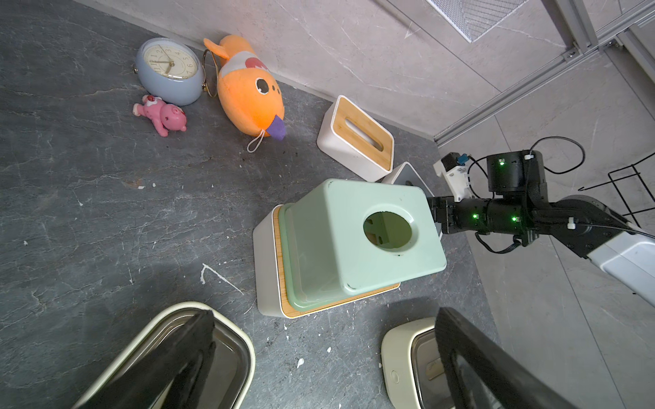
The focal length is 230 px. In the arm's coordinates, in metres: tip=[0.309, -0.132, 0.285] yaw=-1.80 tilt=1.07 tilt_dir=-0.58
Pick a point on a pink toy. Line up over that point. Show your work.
Pink toy: pixel (166, 115)
Spot straight below the gripper: (226, 328)
Error right in the picture ≈ -0.125 m
Error up in the picture ≈ 0.252 m
Picture right, in the arm's axes = (cos(yaw), sin(yaw)) = (cos(-1.80), sin(-1.80)) = (-0.227, -0.974)
Picture up, in the arm's axes = (-sin(yaw), cos(yaw)) = (0.974, -0.227)
Move = error right × picture right + error up × picture up = -0.125 × (-0.227, -0.974) + 0.252 × (0.974, -0.227) = (0.274, 0.065) m
Target = tip + move = (0.309, -0.132) + (0.274, 0.065) = (0.583, -0.067) m
Length of the move = √(0.274² + 0.065²) = 0.282 m
Lined up before the move (within 0.02 m)? 0.282 ≥ 0.02, so no
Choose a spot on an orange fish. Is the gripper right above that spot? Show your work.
Orange fish: pixel (246, 84)
Spot straight below the gripper: (226, 328)
Error right in the picture ≈ -0.037 m (as if seen from straight overhead; perspective puts the point's pixel right of the landing spot)
Error up in the picture ≈ 0.299 m
Picture right, in the arm's axes = (cos(yaw), sin(yaw)) = (cos(-1.80), sin(-1.80)) = (-0.227, -0.974)
Picture up, in the arm's axes = (-sin(yaw), cos(yaw)) = (0.974, -0.227)
Move = error right × picture right + error up × picture up = -0.037 × (-0.227, -0.974) + 0.299 × (0.974, -0.227) = (0.300, -0.032) m
Target = tip + move = (0.309, -0.132) + (0.300, -0.032) = (0.609, -0.164) m
Length of the move = √(0.300² + (-0.032)²) = 0.302 m
Lined up (within 0.02 m)? 0.302 ≥ 0.02, so no
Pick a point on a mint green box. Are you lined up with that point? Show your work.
Mint green box: pixel (360, 240)
Spot straight below the gripper: (226, 328)
Error right in the picture ≈ 0.085 m
Error up in the picture ≈ 0.070 m
Picture right, in the arm's axes = (cos(yaw), sin(yaw)) = (cos(-1.80), sin(-1.80)) = (-0.227, -0.974)
Picture up, in the arm's axes = (-sin(yaw), cos(yaw)) = (0.974, -0.227)
Move = error right × picture right + error up × picture up = 0.085 × (-0.227, -0.974) + 0.070 × (0.974, -0.227) = (0.049, -0.099) m
Target = tip + move = (0.309, -0.132) + (0.049, -0.099) = (0.358, -0.231) m
Length of the move = √(0.049² + (-0.099)²) = 0.110 m
Lined up (within 0.02 m)? 0.110 ≥ 0.02, so no
